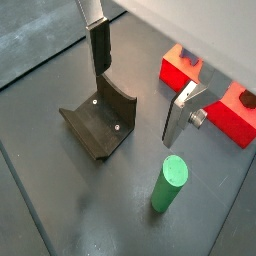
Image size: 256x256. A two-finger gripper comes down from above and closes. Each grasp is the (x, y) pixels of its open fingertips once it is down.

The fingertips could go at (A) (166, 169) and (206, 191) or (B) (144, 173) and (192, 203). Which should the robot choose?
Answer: B

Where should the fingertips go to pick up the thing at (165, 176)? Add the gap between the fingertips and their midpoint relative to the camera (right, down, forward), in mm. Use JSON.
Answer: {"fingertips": [[153, 166], [185, 197]], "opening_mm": 54, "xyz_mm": [63, 58, 223]}

